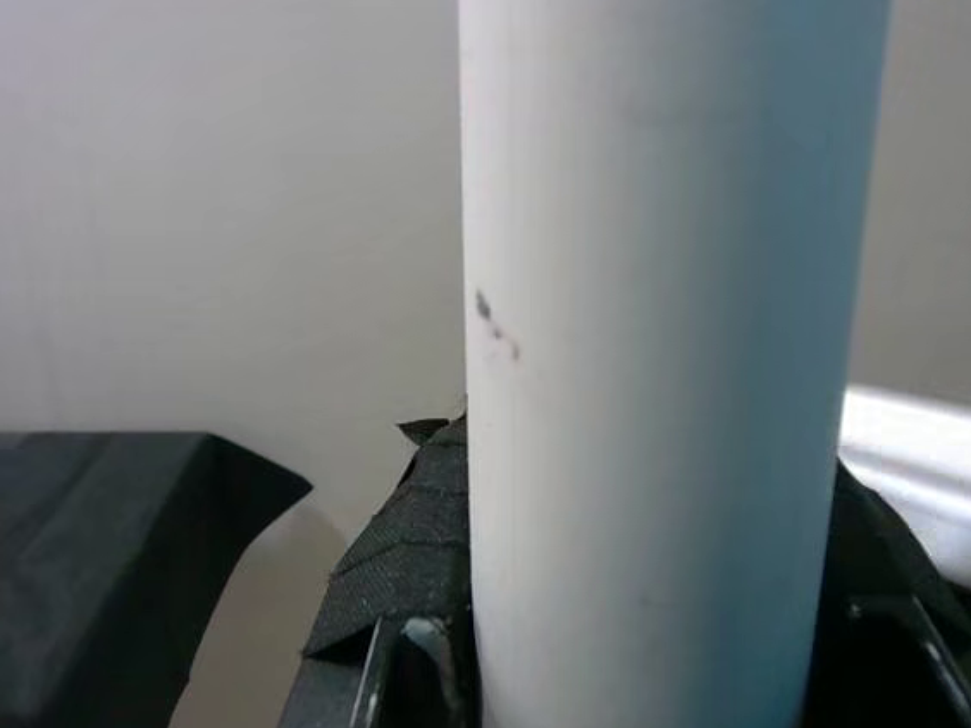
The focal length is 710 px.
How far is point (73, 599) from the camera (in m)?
0.444
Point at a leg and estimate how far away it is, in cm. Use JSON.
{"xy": [672, 382], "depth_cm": 5.4}
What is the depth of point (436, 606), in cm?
6.2
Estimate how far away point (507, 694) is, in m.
0.060
